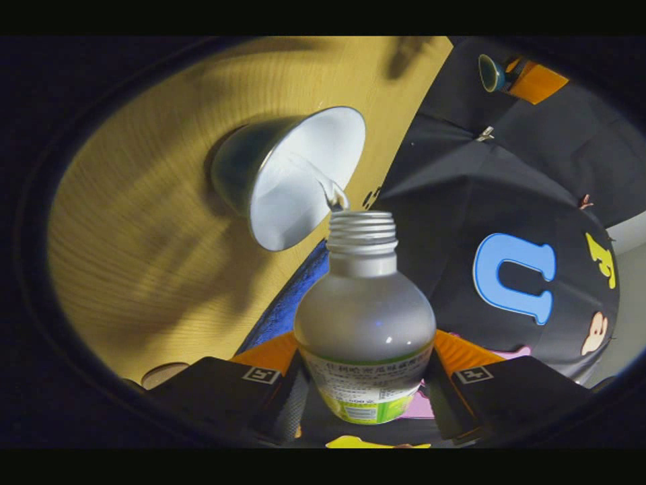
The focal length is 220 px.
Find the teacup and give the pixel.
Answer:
[298,175]

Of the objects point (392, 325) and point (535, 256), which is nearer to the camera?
point (392, 325)

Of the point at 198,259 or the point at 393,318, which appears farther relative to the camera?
the point at 198,259

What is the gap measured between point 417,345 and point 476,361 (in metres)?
0.04

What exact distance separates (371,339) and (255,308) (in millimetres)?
244

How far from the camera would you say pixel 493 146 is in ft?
1.28

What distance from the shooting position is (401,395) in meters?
0.07

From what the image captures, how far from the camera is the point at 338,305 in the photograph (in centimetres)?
7.7

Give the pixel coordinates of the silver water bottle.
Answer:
(365, 316)

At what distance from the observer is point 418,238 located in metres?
0.46

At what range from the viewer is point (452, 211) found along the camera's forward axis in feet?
1.41

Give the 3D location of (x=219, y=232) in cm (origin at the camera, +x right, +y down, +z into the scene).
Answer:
(-8.0, -0.9, 15.0)

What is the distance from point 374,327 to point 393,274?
28mm

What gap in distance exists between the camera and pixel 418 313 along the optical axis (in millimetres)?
74

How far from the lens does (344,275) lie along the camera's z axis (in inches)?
3.32

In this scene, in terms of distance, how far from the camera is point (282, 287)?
0.34 metres

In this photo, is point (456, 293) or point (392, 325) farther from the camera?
point (456, 293)

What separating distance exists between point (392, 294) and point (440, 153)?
557 mm

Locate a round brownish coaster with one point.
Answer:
[163,374]

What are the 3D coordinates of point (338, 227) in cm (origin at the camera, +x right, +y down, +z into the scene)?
(0.6, -0.7, 8.6)
